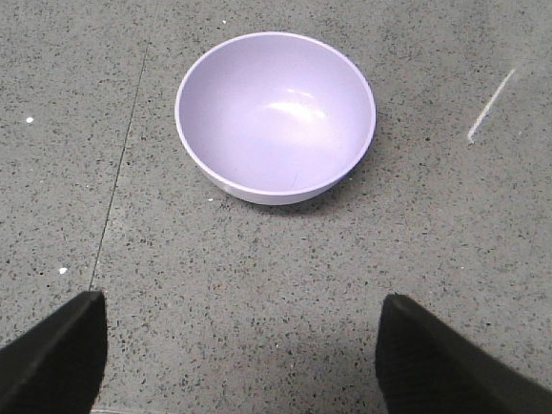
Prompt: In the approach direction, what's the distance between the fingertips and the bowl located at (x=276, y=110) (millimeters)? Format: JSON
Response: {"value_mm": 265}

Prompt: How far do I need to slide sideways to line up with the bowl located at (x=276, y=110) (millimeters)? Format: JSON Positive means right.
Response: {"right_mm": 25}

